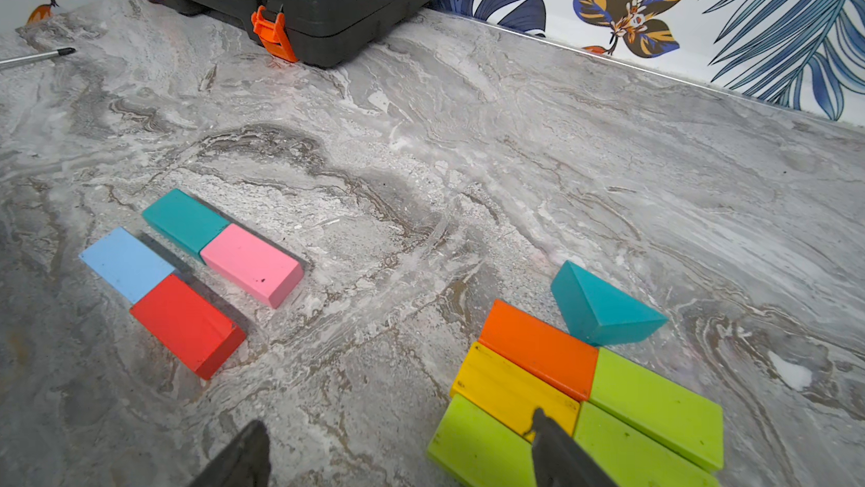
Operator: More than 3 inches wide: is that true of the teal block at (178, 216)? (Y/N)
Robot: N
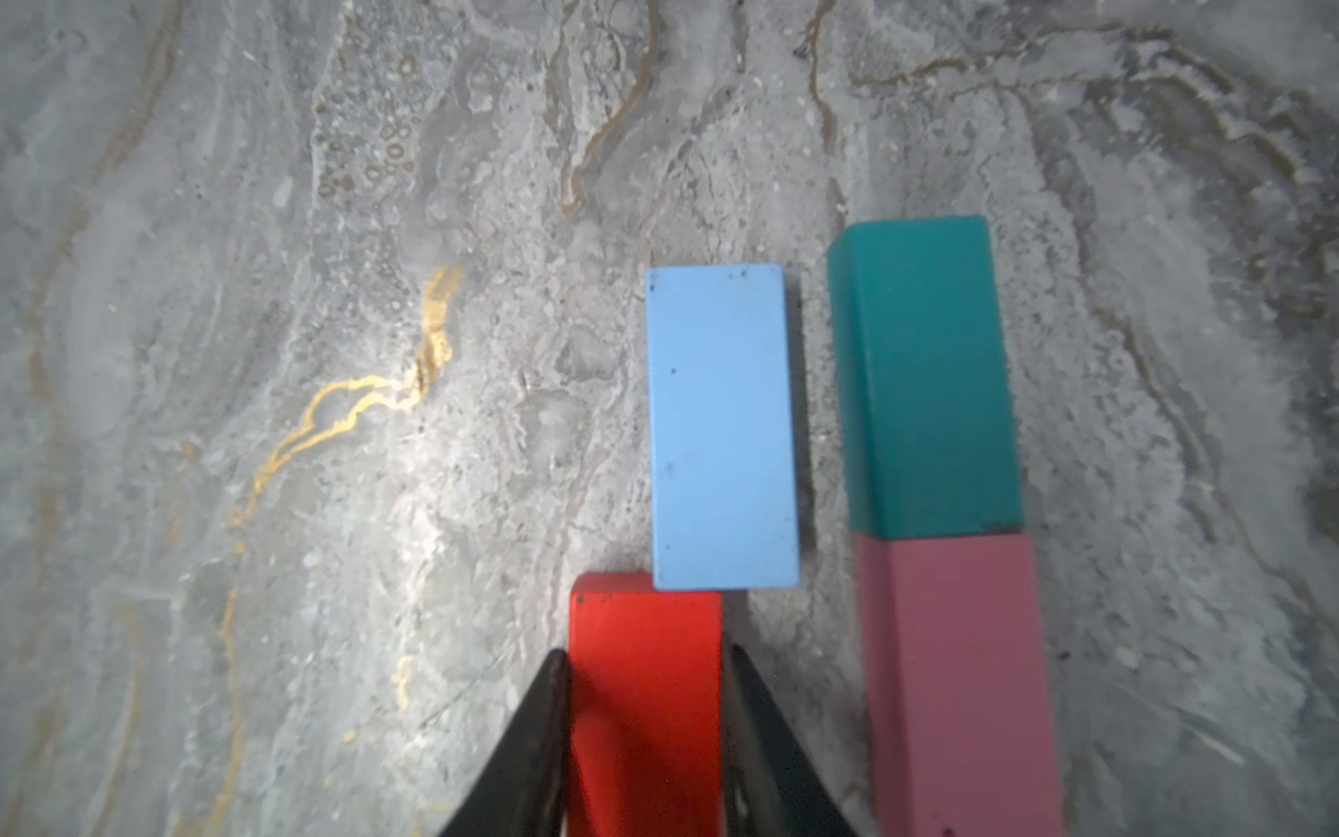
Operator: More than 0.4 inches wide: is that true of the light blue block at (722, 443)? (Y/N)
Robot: Y
